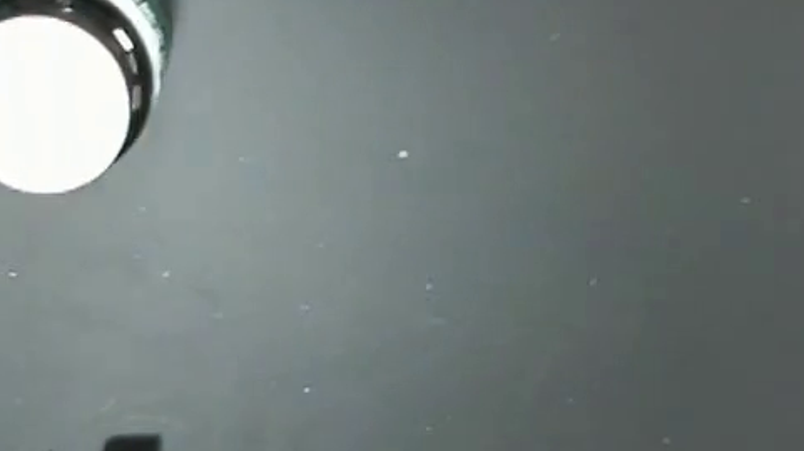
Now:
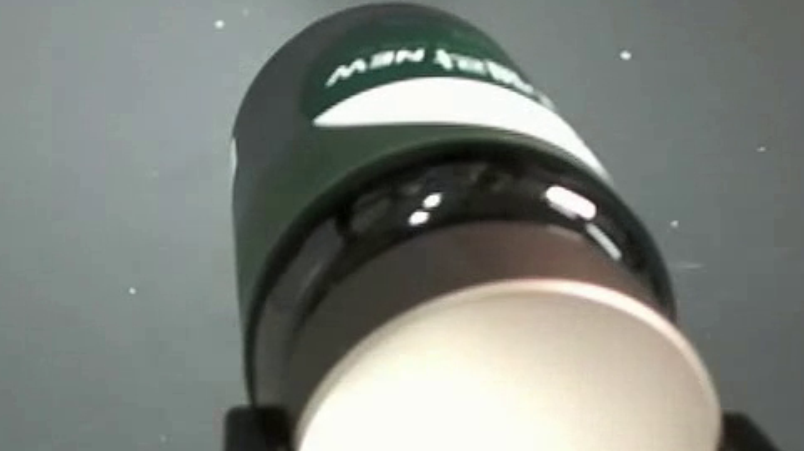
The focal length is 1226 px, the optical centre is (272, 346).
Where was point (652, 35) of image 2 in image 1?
[422, 141]
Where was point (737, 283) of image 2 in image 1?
[471, 337]
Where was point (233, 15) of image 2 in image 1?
hidden
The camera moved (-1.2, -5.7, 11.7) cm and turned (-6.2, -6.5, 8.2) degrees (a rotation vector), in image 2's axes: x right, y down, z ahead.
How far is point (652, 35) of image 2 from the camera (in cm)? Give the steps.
Match in image 1: (422, 141)
Lens distortion: small
With the camera's turn undone = (422, 141) rotated by (6.2, 6.5, -8.2) degrees = (529, -34)
Parallax in x = 529 - 652 = -123 px
Pixels from centre = 529 - 272 = 257 px
Depth = (focal length * move right - pixels from centre * move ahead) / parallax = (1226 * (-1.2) - 257 * 11.7) / (-123) = (-1471.2 - 3006.9) / (-123) = -4478.1 / (-123) = 36.4 cm
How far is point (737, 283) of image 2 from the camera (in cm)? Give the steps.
Match in image 1: (471, 337)
Lens distortion: small
With the camera's turn undone = (471, 337) rotated by (6.2, 6.5, -8.2) degrees = (606, 163)
Parallax in x = 606 - 737 = -131 px
Pixels from centre = 606 - 272 = 334 px
Depth = (focal length * move right - pixels from centre * move ahead) / parallax = (1226 * (-1.2) - 334 * 11.7) / (-131) = (-1471.2 - 3907.8) / (-131) = -5379 / (-131) = 41.1 cm
